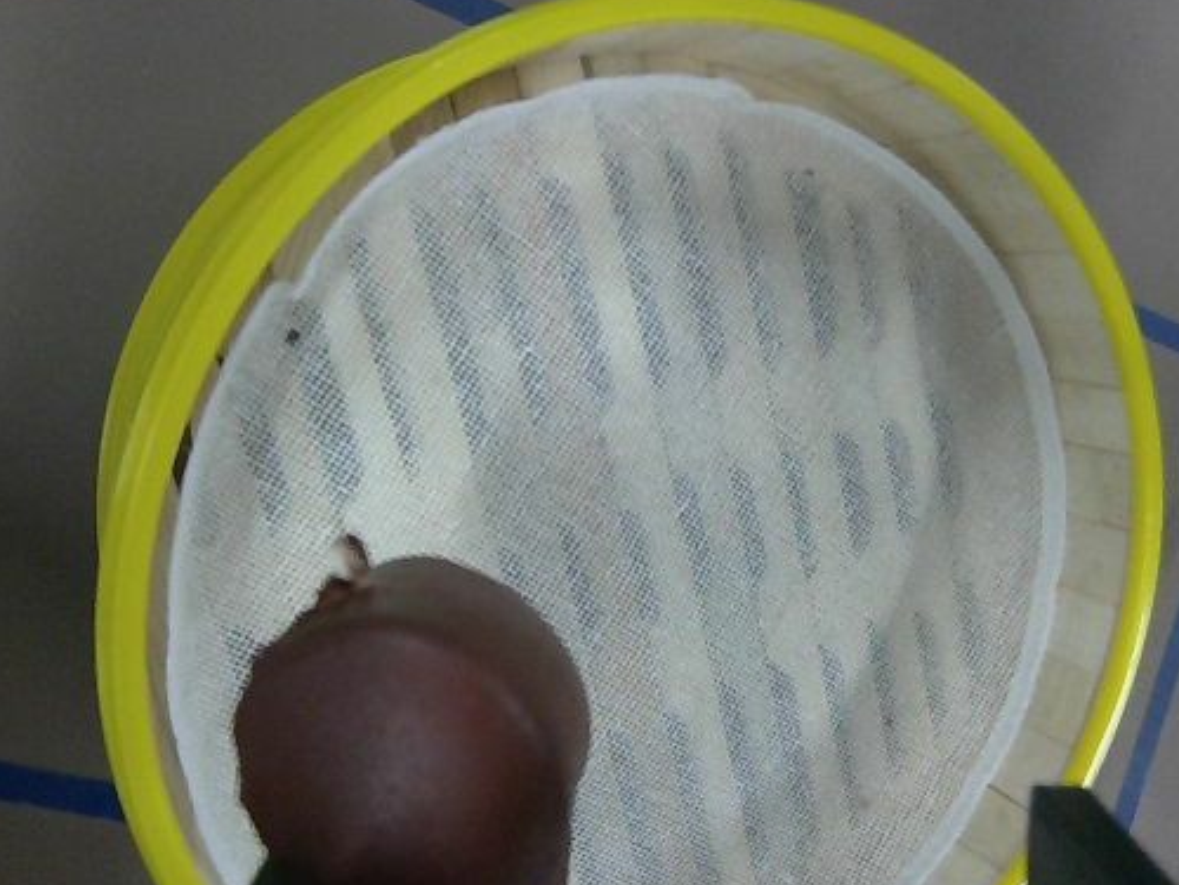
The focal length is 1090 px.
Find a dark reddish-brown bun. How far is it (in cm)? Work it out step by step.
Pixel: (411, 735)
Endpoints: (240, 756), (575, 793)
Apparent size = sqrt((575 - 240)^2 + (793 - 756)^2) = 337 px
Physical size: about 3.8 cm
Distance = focal length * physical size / apparent size = 1090 * 3.8 / 337 = 12.3 cm
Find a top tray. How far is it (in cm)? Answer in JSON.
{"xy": [1125, 404], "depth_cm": 24.3}
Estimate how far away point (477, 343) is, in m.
0.22
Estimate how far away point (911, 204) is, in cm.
24.7
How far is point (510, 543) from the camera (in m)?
0.23
